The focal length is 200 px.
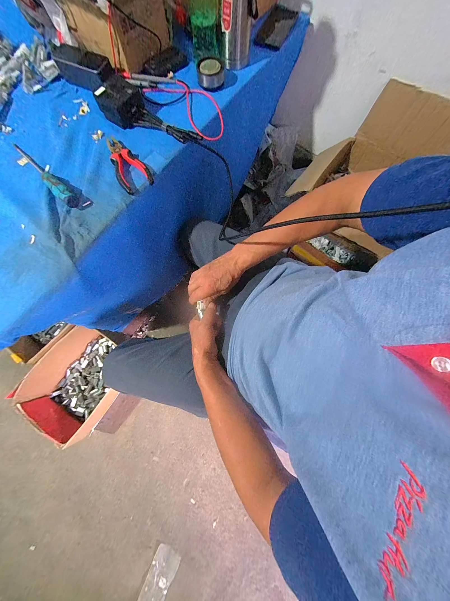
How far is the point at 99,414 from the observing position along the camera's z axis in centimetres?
87.6

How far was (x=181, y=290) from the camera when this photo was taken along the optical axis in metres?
0.969

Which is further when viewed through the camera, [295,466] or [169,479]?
[169,479]

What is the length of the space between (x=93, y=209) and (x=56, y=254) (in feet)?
0.381

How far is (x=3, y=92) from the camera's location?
48.4 cm

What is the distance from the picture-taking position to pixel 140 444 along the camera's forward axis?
2.828ft

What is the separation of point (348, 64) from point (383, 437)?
3.161 ft

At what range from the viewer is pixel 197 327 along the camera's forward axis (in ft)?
1.343

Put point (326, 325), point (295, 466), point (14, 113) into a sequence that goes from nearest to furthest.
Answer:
point (295, 466)
point (326, 325)
point (14, 113)

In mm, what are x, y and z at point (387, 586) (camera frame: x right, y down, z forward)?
(103, 181, 126)

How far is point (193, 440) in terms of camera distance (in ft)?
2.862

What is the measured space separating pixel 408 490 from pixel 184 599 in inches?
44.87

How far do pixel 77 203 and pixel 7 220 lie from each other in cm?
13.8

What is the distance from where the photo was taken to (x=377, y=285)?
0.724 feet

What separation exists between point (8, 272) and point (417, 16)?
1104mm

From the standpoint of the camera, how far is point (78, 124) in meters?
0.472

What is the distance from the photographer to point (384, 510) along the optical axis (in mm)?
144

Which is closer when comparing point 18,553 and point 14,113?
point 14,113

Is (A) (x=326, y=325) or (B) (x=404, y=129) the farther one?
(B) (x=404, y=129)

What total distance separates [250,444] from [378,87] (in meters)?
1.039

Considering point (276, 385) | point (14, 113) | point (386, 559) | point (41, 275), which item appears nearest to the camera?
point (386, 559)

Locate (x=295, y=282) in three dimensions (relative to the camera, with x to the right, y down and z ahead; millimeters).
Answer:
(133, -34, 373)

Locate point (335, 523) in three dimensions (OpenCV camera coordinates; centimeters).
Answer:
(9.0, 18.1, 16.2)
